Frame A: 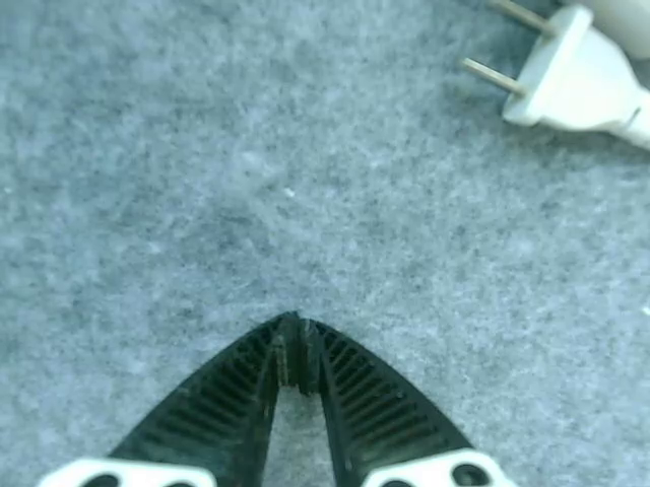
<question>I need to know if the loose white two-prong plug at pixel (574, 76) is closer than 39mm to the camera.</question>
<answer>no</answer>
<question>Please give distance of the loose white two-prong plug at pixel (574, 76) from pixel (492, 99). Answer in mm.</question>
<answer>I get 17mm.</answer>
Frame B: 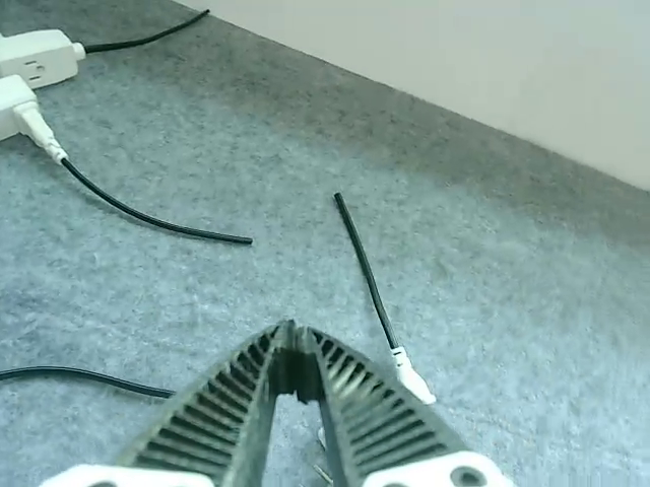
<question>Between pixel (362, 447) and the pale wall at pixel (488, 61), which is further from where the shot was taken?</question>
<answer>The pale wall at pixel (488, 61) is the more distant one.</answer>
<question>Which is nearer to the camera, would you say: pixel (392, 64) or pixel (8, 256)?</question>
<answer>Pretty sure it's pixel (8, 256).</answer>
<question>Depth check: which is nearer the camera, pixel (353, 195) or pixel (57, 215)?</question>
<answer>Pixel (57, 215) sits closer.</answer>
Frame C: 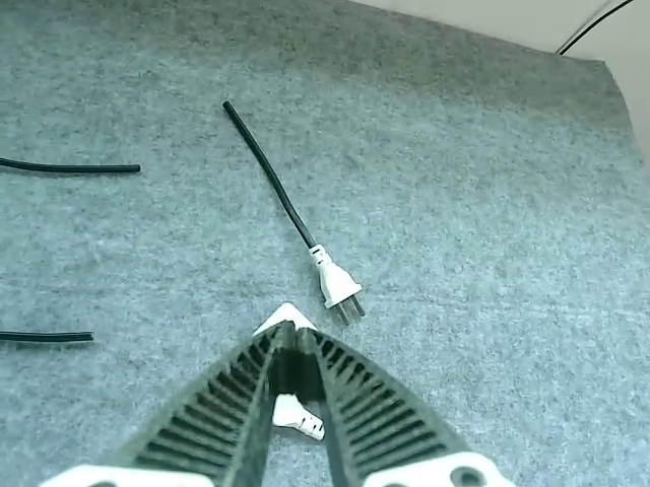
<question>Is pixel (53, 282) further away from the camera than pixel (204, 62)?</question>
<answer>no</answer>
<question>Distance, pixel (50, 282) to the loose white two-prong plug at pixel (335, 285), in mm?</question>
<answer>approx 156mm</answer>
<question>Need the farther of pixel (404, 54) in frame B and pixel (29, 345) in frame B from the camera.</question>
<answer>Pixel (404, 54) in frame B sits farther back.</answer>
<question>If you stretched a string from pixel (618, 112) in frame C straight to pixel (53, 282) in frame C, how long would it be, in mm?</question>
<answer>I'd say 552mm.</answer>
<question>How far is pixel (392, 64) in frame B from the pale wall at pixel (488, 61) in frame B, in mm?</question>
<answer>About 85mm, straight-line.</answer>
